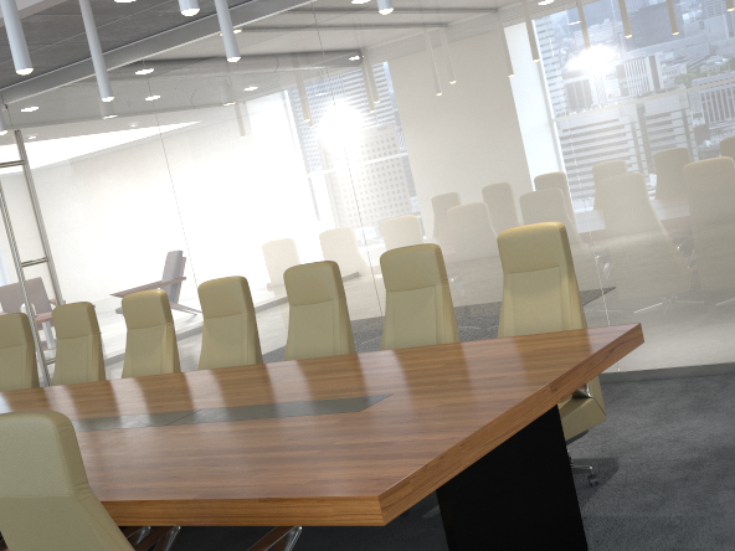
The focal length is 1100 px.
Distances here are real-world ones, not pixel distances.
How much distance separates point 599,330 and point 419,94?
11.9 ft

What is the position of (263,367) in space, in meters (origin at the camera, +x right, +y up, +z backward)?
(-0.62, -0.55, -6.64)

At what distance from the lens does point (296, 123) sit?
925 cm

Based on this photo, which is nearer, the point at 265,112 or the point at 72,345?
the point at 72,345

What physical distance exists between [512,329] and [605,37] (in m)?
2.44

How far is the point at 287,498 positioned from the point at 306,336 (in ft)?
11.5

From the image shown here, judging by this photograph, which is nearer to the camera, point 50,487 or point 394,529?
point 50,487

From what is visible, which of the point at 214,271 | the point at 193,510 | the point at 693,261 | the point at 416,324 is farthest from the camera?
the point at 214,271

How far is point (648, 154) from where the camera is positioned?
7.54 metres

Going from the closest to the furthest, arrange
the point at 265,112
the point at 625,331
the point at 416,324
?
1. the point at 625,331
2. the point at 416,324
3. the point at 265,112

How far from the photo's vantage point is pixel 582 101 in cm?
774

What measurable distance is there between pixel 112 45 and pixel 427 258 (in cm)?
472

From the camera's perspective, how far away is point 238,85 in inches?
375

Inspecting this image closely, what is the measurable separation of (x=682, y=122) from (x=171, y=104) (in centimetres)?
474

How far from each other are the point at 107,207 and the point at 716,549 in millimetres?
7509

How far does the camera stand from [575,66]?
7.72 meters

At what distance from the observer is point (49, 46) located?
30.8 feet

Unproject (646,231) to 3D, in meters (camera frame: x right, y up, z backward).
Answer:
(1.97, 0.31, -7.66)

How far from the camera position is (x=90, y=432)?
582 cm

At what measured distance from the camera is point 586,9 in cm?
758

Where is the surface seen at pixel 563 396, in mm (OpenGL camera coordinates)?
(821, -508, -4595)

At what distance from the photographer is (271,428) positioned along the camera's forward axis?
4881mm
